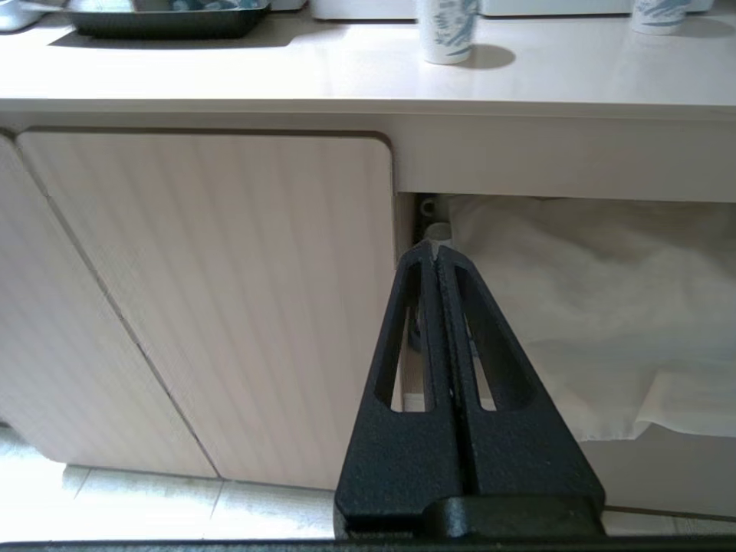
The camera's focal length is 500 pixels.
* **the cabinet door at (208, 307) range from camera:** 70 cm
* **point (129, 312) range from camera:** 74 cm
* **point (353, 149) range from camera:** 50 cm
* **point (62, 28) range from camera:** 68 cm
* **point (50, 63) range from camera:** 59 cm
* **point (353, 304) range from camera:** 65 cm
